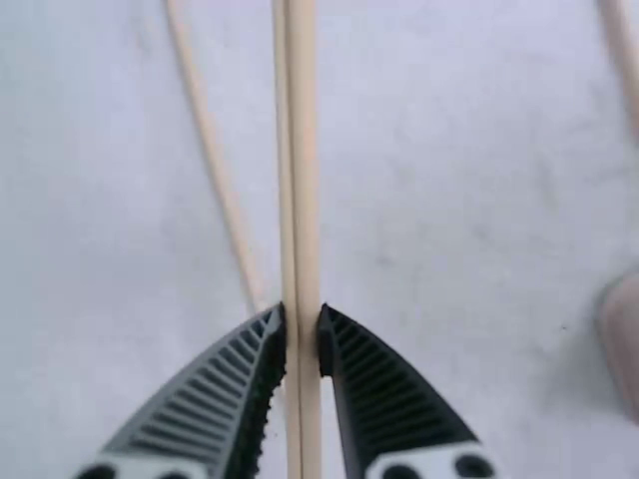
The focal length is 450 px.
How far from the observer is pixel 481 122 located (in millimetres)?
188

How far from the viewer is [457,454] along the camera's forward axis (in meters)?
0.080

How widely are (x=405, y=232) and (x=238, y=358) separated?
0.105m

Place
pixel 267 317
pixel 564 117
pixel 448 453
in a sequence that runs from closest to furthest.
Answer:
pixel 448 453
pixel 267 317
pixel 564 117

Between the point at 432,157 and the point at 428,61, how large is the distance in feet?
0.128

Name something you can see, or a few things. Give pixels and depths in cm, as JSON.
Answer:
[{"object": "white table", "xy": [479, 200], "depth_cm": 18.9}, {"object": "thin stick", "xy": [212, 161], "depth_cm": 20.0}]

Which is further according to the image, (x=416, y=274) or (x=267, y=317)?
(x=416, y=274)

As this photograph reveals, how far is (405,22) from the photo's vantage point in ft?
0.610

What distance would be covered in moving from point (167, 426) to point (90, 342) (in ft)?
0.485

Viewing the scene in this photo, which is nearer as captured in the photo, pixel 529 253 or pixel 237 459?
pixel 237 459

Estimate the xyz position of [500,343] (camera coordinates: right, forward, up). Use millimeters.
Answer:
(82, 198, -47)

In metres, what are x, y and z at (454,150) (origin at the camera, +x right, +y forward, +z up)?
(0.060, 0.189, 0.035)

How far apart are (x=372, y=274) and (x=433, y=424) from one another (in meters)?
0.108

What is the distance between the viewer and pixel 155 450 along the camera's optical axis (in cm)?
8.4

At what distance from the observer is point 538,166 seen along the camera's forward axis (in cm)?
18.9

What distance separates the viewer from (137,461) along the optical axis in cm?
8.1

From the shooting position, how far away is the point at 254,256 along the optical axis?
0.673 ft

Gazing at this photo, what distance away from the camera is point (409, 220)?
190 millimetres
